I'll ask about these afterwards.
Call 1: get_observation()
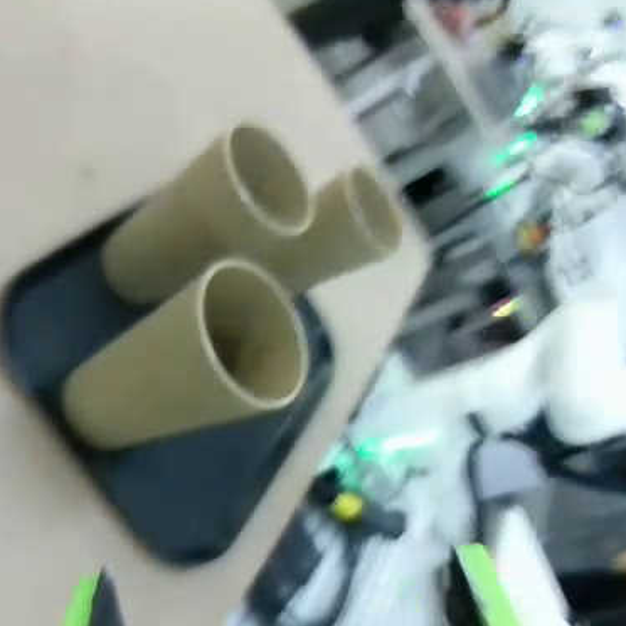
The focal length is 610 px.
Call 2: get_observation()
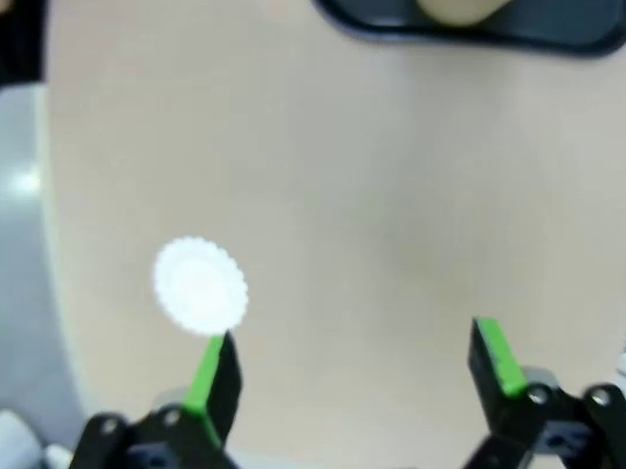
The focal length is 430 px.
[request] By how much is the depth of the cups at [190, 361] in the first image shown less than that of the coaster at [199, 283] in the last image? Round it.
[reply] 0.07 m
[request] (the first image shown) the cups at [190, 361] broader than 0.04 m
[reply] yes
